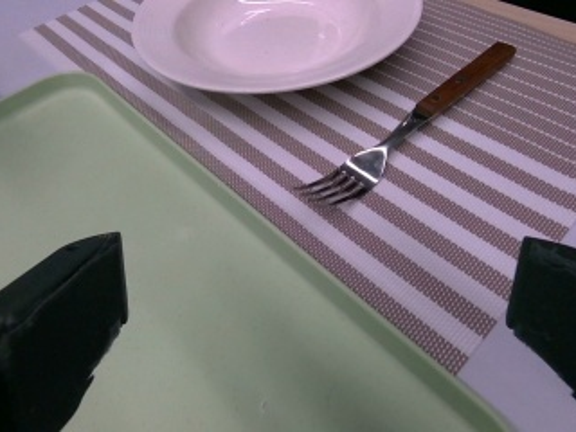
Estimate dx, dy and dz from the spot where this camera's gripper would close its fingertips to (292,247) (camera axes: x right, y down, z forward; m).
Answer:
(-0.003, 0.009, 0.078)

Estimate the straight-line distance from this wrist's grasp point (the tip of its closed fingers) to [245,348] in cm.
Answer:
8.6

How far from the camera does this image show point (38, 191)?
0.789ft

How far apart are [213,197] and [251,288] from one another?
6.2 cm

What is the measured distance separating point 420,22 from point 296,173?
19.1 centimetres

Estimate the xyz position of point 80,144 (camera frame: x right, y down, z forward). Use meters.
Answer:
(-0.142, -0.049, 0.262)

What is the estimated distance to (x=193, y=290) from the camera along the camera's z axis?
193mm

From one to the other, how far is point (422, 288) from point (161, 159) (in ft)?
0.564

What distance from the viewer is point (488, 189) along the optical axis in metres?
0.220

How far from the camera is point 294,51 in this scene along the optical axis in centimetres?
29.9

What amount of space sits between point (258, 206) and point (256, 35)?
0.170 metres

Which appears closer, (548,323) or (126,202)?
(548,323)

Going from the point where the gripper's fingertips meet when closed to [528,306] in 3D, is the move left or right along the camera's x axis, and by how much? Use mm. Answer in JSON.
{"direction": "right", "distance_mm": 45}

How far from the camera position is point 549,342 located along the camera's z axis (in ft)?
0.258

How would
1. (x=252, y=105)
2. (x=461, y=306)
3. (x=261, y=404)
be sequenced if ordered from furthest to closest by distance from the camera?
1. (x=252, y=105)
2. (x=461, y=306)
3. (x=261, y=404)

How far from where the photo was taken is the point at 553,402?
0.158 m

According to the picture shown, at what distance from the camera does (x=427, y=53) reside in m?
0.299

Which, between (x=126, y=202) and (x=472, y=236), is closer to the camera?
(x=472, y=236)

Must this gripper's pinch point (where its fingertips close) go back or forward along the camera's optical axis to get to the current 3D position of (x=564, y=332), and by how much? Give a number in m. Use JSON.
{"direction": "back", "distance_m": 0.037}

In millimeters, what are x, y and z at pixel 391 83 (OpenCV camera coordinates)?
(73, -94, 279)

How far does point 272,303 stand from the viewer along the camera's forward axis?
0.612 feet

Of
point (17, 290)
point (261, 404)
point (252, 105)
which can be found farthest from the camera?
point (252, 105)

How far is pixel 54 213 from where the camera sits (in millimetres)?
229

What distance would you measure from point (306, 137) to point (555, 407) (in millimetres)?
184

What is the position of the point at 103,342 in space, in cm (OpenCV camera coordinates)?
(-3.6, 2.5, 7.5)

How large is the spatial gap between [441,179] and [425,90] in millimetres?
81
